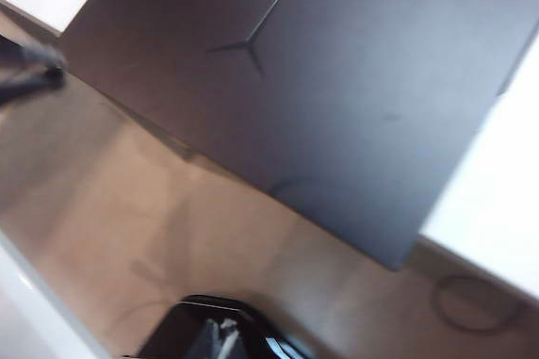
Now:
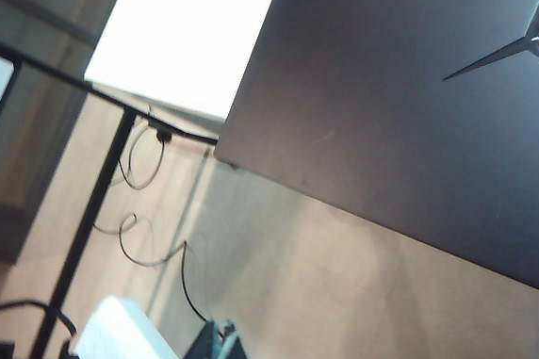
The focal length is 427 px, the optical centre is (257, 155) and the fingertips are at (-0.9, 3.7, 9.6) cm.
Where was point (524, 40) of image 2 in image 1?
[246, 43]
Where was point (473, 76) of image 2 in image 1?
[220, 55]
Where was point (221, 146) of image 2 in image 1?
[57, 48]
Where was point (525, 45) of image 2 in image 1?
[246, 46]
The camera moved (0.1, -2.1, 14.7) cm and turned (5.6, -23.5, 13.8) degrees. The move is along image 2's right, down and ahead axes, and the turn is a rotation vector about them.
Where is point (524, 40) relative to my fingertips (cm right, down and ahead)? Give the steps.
Same point in image 1: (246, 43)
Lens distortion: small
With the camera's turn undone = (246, 43) rotated by (-5.6, 23.5, -13.8) degrees = (403, 65)
Parallax in x = 403 − 524 = -121 px
Pixels from centre = 403 − 257 = 146 px
Depth = (focal length × move right − pixels from centre × move ahead) ÷ parallax = (427 × 0.1 − 146 × 14.7) ÷ (-121) = (42.7 − 2146.2) ÷ (-121) = -2103.5 ÷ (-121) = 17.4 cm
Right of the camera = (x − centre x) × depth ÷ focal length = (524 − 257) × 17.4 ÷ 427 = 10.9 cm
Down from the camera = (y − centre y) × depth ÷ focal length = (40 − 155) × 17.4 ÷ 427 = -4.7 cm
From the fingertips = (right, down, depth) − fingertips = (10.9, -4.7, 17.4) − (-0.9, 3.7, 9.6) = (11.8, -8.4, 7.8) cm
Between the fingers? no
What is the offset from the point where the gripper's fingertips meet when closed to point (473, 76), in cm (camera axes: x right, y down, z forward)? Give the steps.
Same point in image 1: (220, 55)
Lens distortion: small
With the camera's turn undone = (220, 55) rotated by (-5.6, 23.5, -13.8) degrees = (379, 86)
Parallax in x = 379 − 473 = -94 px
Pixels from centre = 379 − 257 = 122 px
Depth = (focal length × move right − pixels from centre × move ahead) ÷ parallax = (427 × 0.1 − 122 × 14.7) ÷ (-94) = (42.7 − 1793.4) ÷ (-94) = -1750.7 ÷ (-94) = 18.6 cm
Right of the camera = (x − centre x) × depth ÷ focal length = (473 − 257) × 18.6 ÷ 427 = 9.4 cm
Down from the camera = (y − centre y) × depth ÷ focal length = (76 − 155) × 18.6 ÷ 427 = -3.4 cm
From the fingertips = (right, down, depth) − fingertips = (9.4, -3.4, 18.6) − (-0.9, 3.7, 9.6) = (10.3, -7.1, 9.0) cm
Between the fingers? no
